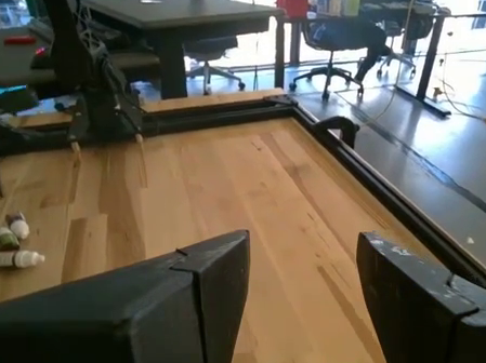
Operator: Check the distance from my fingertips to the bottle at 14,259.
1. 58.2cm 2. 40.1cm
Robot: 2
